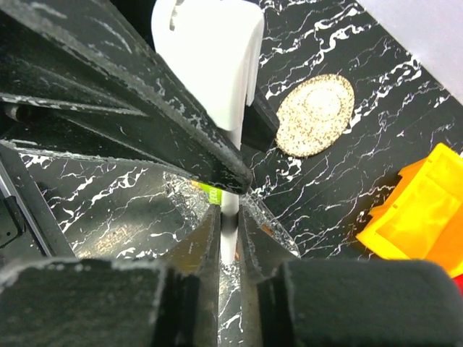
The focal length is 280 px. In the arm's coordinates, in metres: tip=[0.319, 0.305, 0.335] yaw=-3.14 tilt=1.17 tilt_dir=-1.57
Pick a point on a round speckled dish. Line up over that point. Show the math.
Round speckled dish: pixel (315, 112)
Going straight down, the gripper lands at: (231, 213)
Offset right in the image ≈ 0.144 m
Offset up in the image ≈ 0.232 m
Image right, in the arm's axes = (cos(yaw), sin(yaw)) = (cos(-3.14), sin(-3.14)) = (-1.000, -0.002)
Image up, in the arm's axes = (-sin(yaw), cos(yaw)) = (0.002, -1.000)
Move = offset right × image right + offset up × image up = 0.144 × (-1.000, -0.002) + 0.232 × (0.002, -1.000) = (-0.144, -0.232) m
New position = tip + move = (0.319, 0.305) + (-0.144, -0.232) = (0.175, 0.073) m
Distance to move = √((-0.144)² + (-0.232)²) = 0.273 m
Lined up to begin with (within 0.02 m)? 0.273 ≥ 0.02, so no
